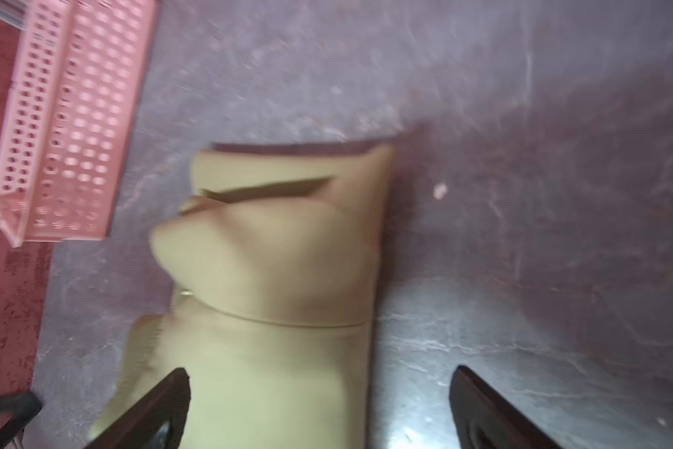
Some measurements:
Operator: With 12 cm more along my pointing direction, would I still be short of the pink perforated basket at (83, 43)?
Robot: Yes
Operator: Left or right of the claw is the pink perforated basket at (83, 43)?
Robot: Left, as far as I can tell.
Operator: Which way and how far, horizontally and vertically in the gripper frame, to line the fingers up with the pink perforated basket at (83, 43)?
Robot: Shift 25.9 cm left and 12.9 cm up.
